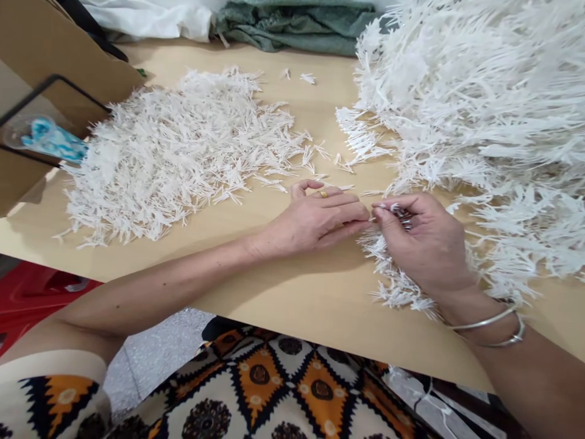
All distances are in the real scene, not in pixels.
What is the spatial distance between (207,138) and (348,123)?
0.703 ft

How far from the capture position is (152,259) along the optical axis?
25.5 cm

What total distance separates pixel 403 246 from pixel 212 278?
0.661 ft

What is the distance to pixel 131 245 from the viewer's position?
0.849 ft

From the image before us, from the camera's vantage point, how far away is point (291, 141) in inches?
11.40

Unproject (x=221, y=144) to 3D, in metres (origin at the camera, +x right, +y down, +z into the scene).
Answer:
(-0.107, -0.149, 0.277)

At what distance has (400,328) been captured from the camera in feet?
0.803

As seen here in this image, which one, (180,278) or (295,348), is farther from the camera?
(295,348)

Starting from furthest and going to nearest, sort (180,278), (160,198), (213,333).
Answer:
1. (213,333)
2. (160,198)
3. (180,278)

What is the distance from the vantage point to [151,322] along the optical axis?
0.637 ft

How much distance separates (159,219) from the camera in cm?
26.2

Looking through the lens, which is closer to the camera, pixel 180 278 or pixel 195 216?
pixel 180 278

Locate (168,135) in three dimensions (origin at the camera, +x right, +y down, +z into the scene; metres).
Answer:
(-0.190, -0.170, 0.278)

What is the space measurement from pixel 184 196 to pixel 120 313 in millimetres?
193

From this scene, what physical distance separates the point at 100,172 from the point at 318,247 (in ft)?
1.145

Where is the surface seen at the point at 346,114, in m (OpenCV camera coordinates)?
(0.080, -0.211, 0.299)

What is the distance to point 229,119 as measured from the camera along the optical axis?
288 mm

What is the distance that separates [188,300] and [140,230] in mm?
156

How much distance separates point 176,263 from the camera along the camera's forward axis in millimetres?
207

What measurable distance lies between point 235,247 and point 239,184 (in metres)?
0.127

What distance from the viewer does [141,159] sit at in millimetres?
270

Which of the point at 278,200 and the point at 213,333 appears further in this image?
the point at 213,333

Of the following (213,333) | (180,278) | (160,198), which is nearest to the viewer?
(180,278)
